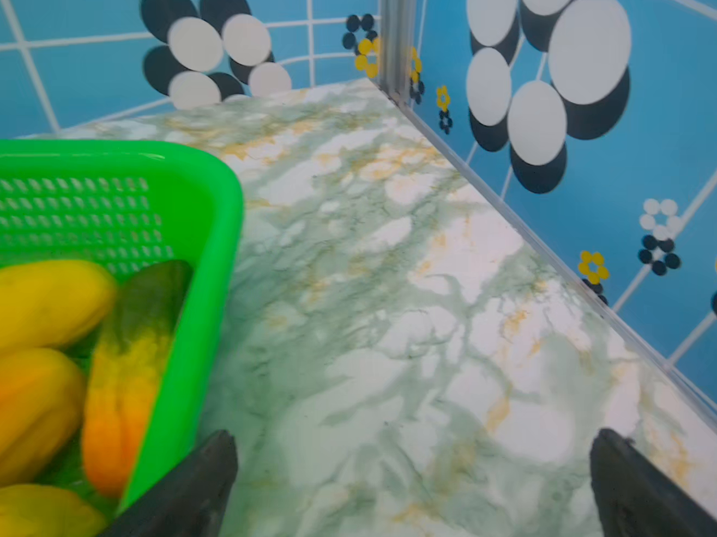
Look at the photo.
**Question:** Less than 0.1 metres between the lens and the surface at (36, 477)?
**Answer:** No

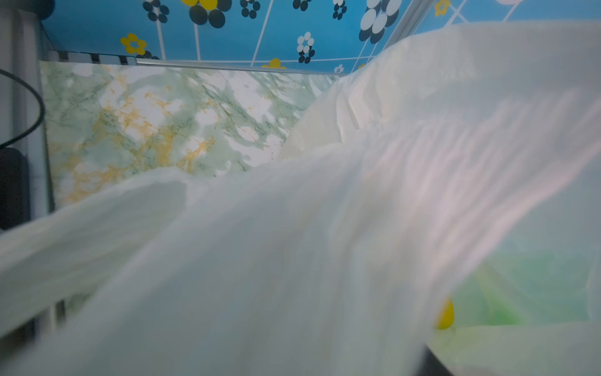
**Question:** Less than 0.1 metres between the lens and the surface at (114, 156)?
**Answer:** No

